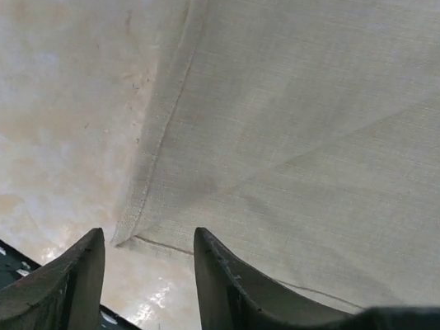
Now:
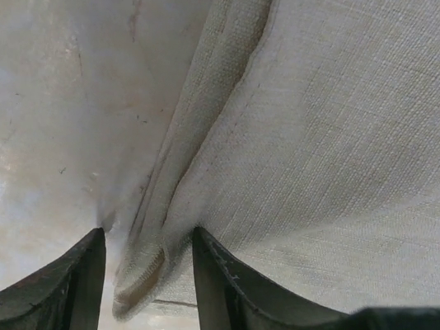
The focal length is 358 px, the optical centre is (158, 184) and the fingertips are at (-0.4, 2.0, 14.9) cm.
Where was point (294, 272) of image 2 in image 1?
[259, 219]
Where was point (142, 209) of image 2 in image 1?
[137, 162]
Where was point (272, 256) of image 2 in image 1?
[238, 202]
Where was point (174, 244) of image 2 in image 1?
[161, 190]
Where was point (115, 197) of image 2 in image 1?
[120, 145]
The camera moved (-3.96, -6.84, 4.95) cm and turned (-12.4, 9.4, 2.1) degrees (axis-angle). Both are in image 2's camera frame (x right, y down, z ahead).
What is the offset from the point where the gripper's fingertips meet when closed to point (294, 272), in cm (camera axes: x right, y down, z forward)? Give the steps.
Match in image 1: (259, 219)
Lens distortion: small
Corrected for the turn = (259, 219) rotated by (12.4, -9.4, -2.1) degrees = (198, 139)
Shift in y = 139 - 272 = -133 px
Pixels from centre = 139 - 184 = -45 px
Depth = (focal length * move down - pixels from centre * move ahead) / shift = (358 * (-6.84) - (-45) * 4.95) / (-133) = (-2448.72 - (-222.75)) / (-133) = -2225.97 / (-133) = 16.7 cm
Right of the camera = (x - centre x) * depth / focal length = (294 - 158) * 16.7 / 358 = 6.3 cm
Down from the camera = (y - centre y) * depth / focal length = (272 - 184) * 16.7 / 358 = 4.1 cm
From the fingertips = (right, down, depth) - fingertips = (6.3, 4.1, 16.7) - (-0.4, 2.0, 14.9) = (6.7, 2.1, 1.8) cm
Between the fingers? no
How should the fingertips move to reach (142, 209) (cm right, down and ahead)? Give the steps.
Match in image 1: (137, 162)
Lens distortion: small
Corrected for the turn = (137, 162) rotated by (12.4, -9.4, -2.1) degrees = (72, 82)
Shift in y = 82 - 209 = -127 px
Pixels from centre = 82 - 184 = -102 px
Depth = (focal length * move down - pixels from centre * move ahead) / shift = (358 * (-6.84) - (-102) * 4.95) / (-127) = (-2448.72 - (-504.9)) / (-127) = -1943.82 / (-127) = 15.3 cm
Right of the camera = (x - centre x) * depth / focal length = (142 - 158) * 15.3 / 358 = -0.7 cm
Down from the camera = (y - centre y) * depth / focal length = (209 - 184) * 15.3 / 358 = 1.1 cm
From the fingertips = (right, down, depth) - fingertips = (-0.7, 1.1, 15.3) - (-0.4, 2.0, 14.9) = (-0.3, -0.9, 0.4) cm
Between the fingers? maybe
